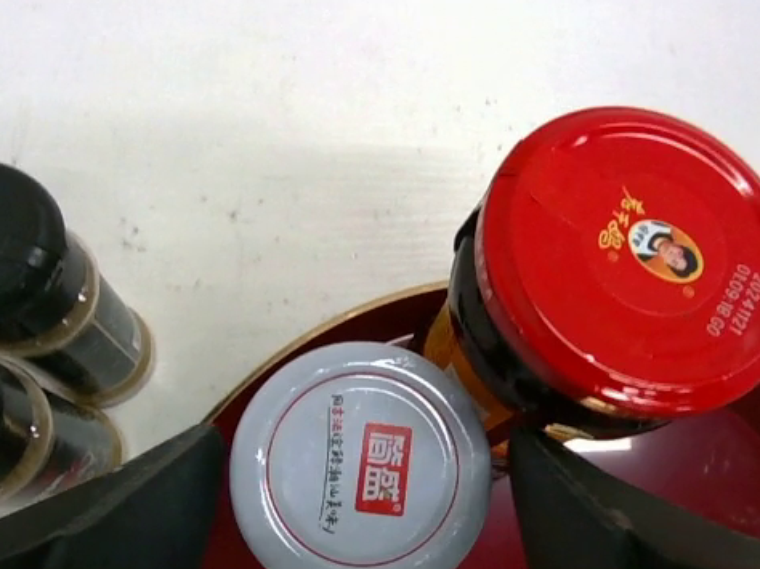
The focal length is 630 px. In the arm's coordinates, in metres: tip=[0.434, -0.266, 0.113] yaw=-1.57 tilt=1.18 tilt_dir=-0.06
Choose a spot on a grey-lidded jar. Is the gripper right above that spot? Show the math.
Grey-lidded jar: pixel (359, 472)
Spot straight below the gripper: (362, 440)
Error right in the image: about -0.002 m
Error up in the image: about -0.008 m
Image right, in the arm's axes = (cos(yaw), sin(yaw)) = (cos(-1.57), sin(-1.57)) = (0.001, -1.000)
Image up, in the arm's axes = (-sin(yaw), cos(yaw)) = (1.000, 0.001)
Move = error right * image right + error up * image up = -0.002 * (0.001, -1.000) + (-0.008) * (1.000, 0.001) = (-0.008, 0.002) m
Target = tip + move = (0.434, -0.266) + (-0.008, 0.002) = (0.426, -0.264) m
Length of the move = sqrt((-0.008)^2 + 0.002^2) = 0.008 m
Lined up (within 0.02 m)? 0.008 < 0.02, so yes
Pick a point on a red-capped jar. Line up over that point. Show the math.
Red-capped jar: pixel (635, 258)
Spot straight below the gripper: (362, 440)
Error right in the image: about 0.047 m
Error up in the image: about 0.028 m
Image right, in the arm's axes = (cos(yaw), sin(yaw)) = (cos(-1.57), sin(-1.57)) = (0.001, -1.000)
Image up, in the arm's axes = (-sin(yaw), cos(yaw)) = (1.000, 0.001)
Move = error right * image right + error up * image up = 0.047 * (0.001, -1.000) + 0.028 * (1.000, 0.001) = (0.028, -0.047) m
Target = tip + move = (0.434, -0.266) + (0.028, -0.047) = (0.462, -0.313) m
Length of the move = sqrt(0.028^2 + (-0.047)^2) = 0.055 m
Lined up to begin with (within 0.02 m)? 0.055 >= 0.02, so no
